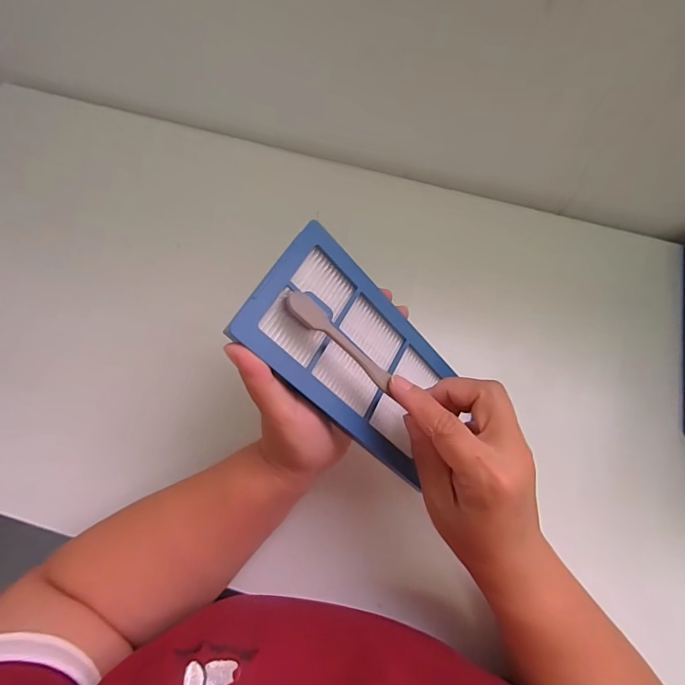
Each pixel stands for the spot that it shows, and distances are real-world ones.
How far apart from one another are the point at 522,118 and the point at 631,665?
40.7cm

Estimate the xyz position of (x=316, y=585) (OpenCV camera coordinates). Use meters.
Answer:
(-0.019, 0.181, 0.305)

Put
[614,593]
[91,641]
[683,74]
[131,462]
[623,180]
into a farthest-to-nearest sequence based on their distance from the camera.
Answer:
[614,593] > [131,462] > [623,180] > [683,74] > [91,641]

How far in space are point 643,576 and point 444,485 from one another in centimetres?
85.3

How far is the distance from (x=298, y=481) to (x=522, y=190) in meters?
0.351

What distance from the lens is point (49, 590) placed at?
248 mm

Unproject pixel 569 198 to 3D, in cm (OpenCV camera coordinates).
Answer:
(22.3, -14.1, 40.2)

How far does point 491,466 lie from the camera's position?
21.1cm

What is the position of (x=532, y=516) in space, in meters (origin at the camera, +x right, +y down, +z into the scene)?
(0.113, 0.104, 0.243)

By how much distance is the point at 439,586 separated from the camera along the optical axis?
0.297 meters

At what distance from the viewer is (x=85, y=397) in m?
0.635

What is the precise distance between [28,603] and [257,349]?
0.671ft

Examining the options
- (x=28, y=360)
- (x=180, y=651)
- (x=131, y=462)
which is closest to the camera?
(x=180, y=651)

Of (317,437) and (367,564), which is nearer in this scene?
(317,437)

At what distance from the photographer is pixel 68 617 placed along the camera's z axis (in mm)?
243

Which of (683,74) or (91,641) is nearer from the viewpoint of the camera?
(91,641)

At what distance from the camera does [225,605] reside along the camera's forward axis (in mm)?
245

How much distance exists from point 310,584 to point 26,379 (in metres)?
0.503

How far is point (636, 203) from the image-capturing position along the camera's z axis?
0.381 meters

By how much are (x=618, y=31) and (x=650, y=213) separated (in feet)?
0.595

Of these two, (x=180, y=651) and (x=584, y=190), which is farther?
(x=584, y=190)

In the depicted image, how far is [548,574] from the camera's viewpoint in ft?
0.795

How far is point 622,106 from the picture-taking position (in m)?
0.309
